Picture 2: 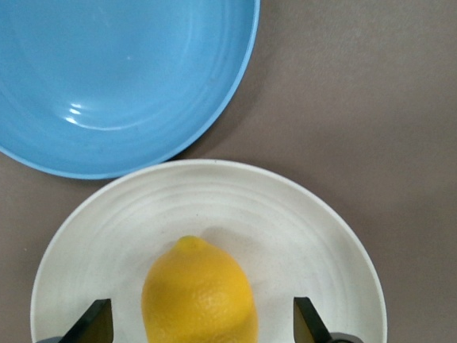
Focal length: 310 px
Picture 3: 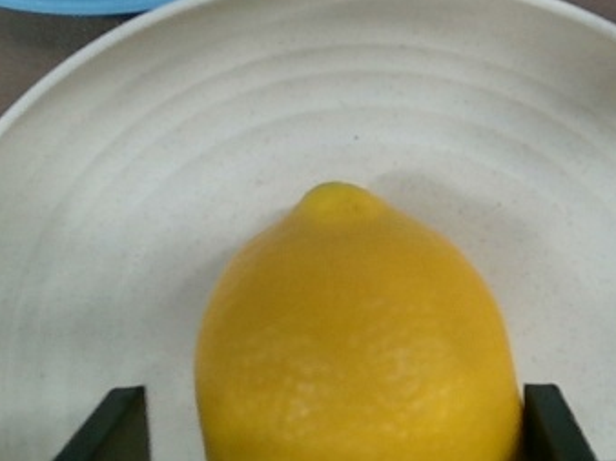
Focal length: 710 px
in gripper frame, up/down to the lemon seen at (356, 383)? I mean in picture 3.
up by 1.0 inches
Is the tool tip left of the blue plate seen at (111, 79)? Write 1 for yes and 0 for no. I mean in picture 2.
0
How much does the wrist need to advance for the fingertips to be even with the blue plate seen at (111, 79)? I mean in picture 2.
about 1.9 inches
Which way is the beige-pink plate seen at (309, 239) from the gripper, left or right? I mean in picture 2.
right
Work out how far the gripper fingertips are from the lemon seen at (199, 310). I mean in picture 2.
about 0.4 inches
